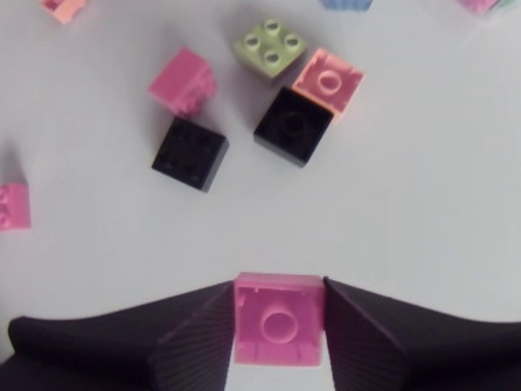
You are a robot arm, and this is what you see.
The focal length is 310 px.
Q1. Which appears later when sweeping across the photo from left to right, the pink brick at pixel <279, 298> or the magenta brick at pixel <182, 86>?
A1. the pink brick

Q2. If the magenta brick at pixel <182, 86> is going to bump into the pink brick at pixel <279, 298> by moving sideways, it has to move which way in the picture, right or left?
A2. right

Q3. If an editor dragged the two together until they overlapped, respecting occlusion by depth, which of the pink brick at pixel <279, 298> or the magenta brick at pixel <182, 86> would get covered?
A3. the magenta brick

